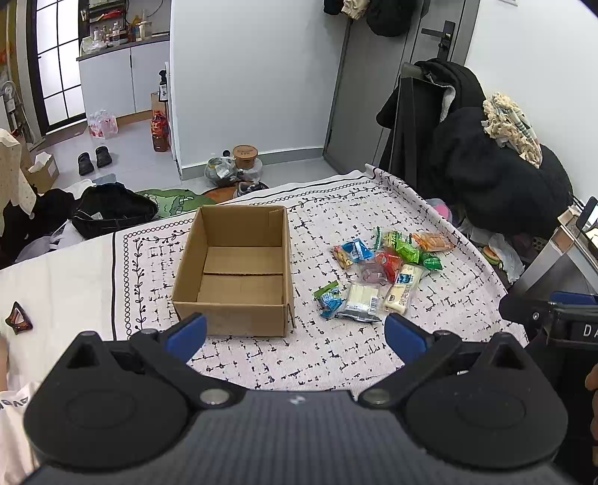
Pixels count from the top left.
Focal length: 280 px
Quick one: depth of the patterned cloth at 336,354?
39.0 cm
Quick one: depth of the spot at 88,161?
140.4 cm
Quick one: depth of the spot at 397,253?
51.6 cm
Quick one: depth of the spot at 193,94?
116.0 cm
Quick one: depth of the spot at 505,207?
50.6 cm
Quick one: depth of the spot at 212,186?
139.3 cm
